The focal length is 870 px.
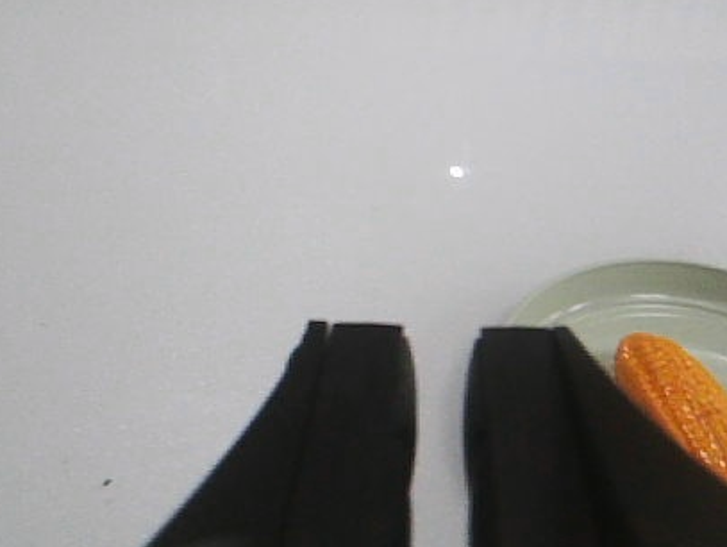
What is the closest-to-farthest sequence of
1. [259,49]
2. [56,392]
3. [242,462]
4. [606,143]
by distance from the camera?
[242,462] < [56,392] < [606,143] < [259,49]

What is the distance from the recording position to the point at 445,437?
41.3 centimetres

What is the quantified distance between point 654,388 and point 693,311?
8.8 centimetres

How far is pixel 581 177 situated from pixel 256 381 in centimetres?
26.0

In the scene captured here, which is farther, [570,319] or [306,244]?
[306,244]

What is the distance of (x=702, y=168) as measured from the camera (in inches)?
22.66

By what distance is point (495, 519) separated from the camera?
0.08 metres

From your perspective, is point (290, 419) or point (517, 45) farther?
point (517, 45)

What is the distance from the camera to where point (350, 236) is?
1.723 ft

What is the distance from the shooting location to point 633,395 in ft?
1.29

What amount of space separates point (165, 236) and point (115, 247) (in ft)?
0.09

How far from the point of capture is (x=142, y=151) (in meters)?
0.59

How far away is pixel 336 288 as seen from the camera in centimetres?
49.1

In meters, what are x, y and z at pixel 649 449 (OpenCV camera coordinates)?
(0.027, 0.017, 0.084)

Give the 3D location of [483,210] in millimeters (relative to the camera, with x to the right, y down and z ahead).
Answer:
(75, -39, 543)

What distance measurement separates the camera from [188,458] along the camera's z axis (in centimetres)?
41.2

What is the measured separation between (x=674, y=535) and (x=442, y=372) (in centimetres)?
37.4

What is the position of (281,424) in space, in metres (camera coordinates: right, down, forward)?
(-0.008, 0.015, 0.092)

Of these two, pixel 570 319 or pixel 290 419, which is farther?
pixel 570 319

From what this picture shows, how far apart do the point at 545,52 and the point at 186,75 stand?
28.7 centimetres

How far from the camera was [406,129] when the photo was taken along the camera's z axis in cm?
61.4

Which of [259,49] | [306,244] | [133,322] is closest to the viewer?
[133,322]

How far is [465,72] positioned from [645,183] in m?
0.18
